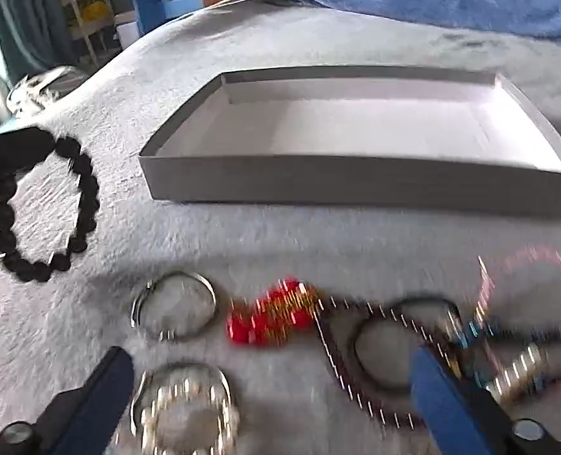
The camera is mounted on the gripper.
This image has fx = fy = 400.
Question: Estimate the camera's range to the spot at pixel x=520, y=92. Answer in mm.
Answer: 295

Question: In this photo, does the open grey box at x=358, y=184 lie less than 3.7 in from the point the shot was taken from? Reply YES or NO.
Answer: NO

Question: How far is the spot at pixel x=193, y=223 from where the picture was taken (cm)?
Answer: 25.1

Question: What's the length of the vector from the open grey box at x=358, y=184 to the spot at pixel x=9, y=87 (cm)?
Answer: 202.3

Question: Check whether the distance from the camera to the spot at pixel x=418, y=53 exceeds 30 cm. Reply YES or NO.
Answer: YES

